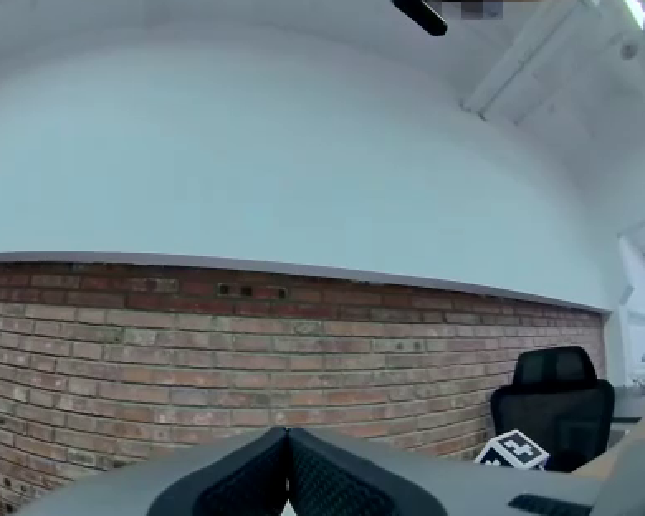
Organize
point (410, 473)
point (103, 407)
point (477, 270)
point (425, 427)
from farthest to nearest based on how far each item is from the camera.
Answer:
1. point (477, 270)
2. point (425, 427)
3. point (103, 407)
4. point (410, 473)

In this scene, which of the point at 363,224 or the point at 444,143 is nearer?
the point at 363,224

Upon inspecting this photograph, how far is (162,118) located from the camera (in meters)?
0.796

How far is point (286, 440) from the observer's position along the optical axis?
0.278 feet

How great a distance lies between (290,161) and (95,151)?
70.5 cm

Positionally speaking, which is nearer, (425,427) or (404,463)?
(404,463)

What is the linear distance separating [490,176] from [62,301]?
6.811 feet

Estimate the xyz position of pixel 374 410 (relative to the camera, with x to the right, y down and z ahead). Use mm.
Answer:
(192, 506, 744)

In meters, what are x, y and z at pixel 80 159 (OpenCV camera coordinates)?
(-0.819, -0.397, 0.631)

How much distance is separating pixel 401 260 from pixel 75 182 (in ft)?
3.718

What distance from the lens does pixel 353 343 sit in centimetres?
82.1

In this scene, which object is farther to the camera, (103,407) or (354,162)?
(354,162)

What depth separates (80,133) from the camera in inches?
26.37

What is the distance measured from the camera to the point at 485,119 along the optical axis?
5.582ft

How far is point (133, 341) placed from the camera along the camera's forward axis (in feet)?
1.952

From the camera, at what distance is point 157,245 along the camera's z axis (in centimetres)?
61.0

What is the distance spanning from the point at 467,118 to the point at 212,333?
1988mm

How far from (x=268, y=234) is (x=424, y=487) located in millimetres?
719

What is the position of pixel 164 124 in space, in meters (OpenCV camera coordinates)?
(-0.555, -0.520, 0.785)

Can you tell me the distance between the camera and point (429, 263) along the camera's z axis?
35.24 inches

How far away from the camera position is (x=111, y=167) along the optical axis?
65.6 cm

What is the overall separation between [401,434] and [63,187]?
1.447 meters

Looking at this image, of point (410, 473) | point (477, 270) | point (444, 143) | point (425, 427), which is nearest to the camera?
point (410, 473)
